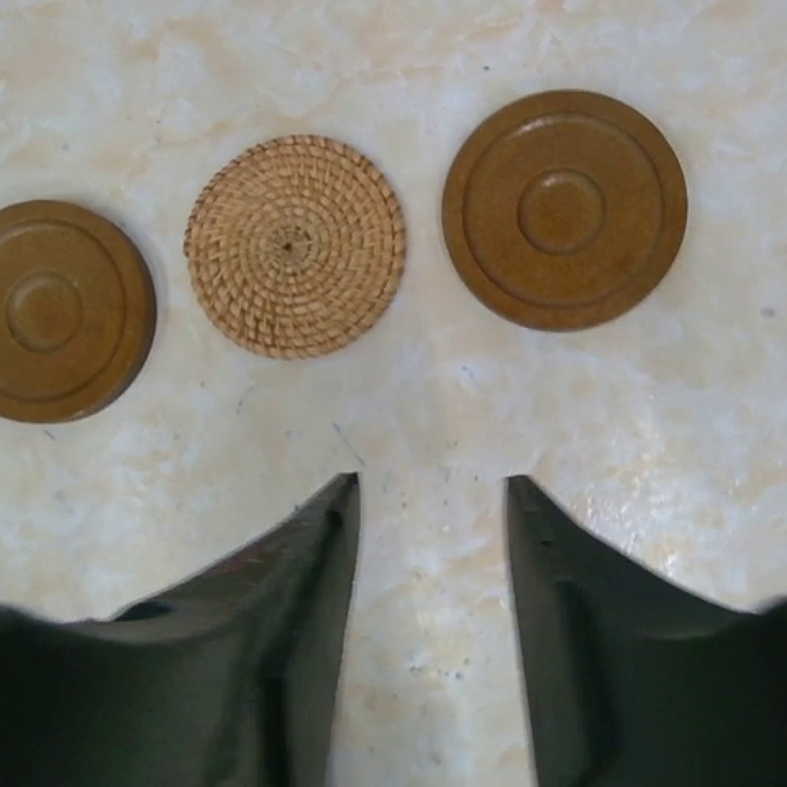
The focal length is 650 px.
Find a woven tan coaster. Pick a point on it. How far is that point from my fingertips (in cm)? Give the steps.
Where the fingertips would meet: at (433, 486), depth: about 14.9 cm
Woven tan coaster: at (294, 245), depth: about 30.3 cm
Ahead = object depth - fingertip depth = 30.3 - 14.9 = 15.4 cm
Right of the fingertips: about -6.9 cm
Down from the fingertips: about -9.3 cm
Distance = sqrt(ahead^2 + right^2 + down^2) = sqrt(15.4^2 + (-6.9)^2 + (-9.3)^2) = 19.3 cm
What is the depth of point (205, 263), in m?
0.307
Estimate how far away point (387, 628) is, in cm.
29.9
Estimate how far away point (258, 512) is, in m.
0.306
